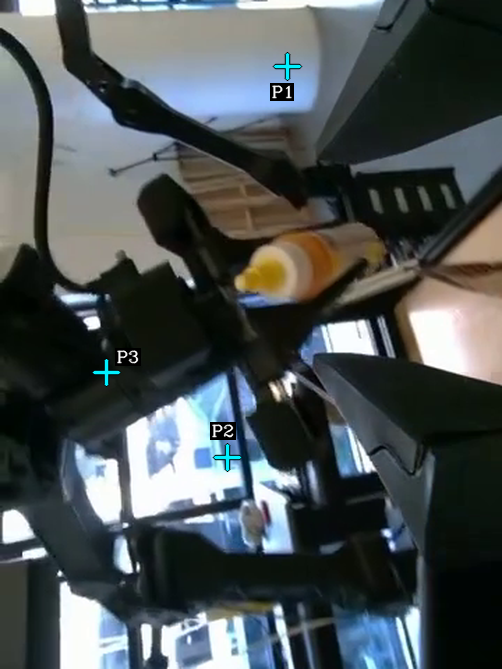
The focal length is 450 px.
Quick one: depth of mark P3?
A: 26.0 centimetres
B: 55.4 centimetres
A

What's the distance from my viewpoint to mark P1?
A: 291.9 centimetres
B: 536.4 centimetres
A

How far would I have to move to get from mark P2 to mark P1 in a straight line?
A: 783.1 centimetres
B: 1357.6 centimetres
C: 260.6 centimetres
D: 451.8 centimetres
C

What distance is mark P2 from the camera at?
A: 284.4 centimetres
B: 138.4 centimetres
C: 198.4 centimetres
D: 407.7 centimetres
A

